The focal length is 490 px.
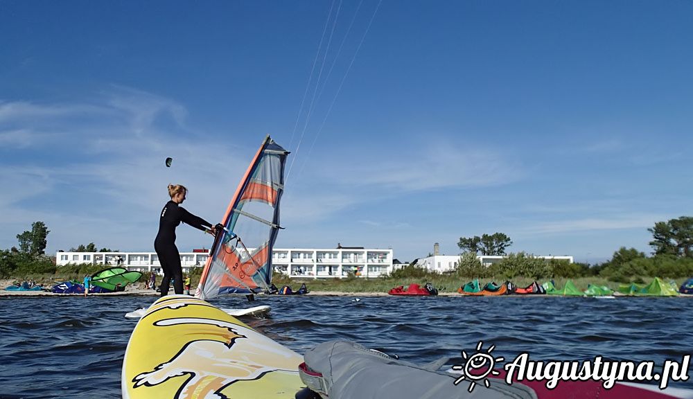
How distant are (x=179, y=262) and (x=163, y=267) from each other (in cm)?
22

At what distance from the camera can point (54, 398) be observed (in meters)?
2.91

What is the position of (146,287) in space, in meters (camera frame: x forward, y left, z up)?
(28.12, 11.44, -5.02)

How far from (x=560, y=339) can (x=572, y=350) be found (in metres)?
0.92

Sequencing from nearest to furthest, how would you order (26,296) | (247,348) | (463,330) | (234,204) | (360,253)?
(247,348)
(463,330)
(234,204)
(26,296)
(360,253)

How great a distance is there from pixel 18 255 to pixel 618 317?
51.3m

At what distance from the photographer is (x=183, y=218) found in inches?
246

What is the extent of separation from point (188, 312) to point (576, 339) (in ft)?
14.4

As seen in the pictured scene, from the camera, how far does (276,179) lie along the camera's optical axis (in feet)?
33.2

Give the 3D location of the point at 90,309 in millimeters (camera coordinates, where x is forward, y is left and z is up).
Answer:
(10219, 5323, -2298)

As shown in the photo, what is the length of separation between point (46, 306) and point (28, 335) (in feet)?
23.3

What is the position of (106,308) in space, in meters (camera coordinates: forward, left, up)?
(10.75, 5.25, -2.39)

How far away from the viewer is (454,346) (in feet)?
16.5

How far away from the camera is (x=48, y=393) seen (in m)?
3.05

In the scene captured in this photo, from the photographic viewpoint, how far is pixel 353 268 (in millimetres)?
69688

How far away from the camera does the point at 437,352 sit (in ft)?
15.1

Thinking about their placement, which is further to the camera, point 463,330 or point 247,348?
point 463,330

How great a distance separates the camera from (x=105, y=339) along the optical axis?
523cm

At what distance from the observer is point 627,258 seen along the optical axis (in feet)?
127

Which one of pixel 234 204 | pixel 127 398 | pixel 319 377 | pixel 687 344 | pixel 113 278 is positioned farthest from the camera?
pixel 113 278

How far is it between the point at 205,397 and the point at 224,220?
703 centimetres

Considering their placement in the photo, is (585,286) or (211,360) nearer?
(211,360)

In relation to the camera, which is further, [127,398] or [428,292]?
[428,292]
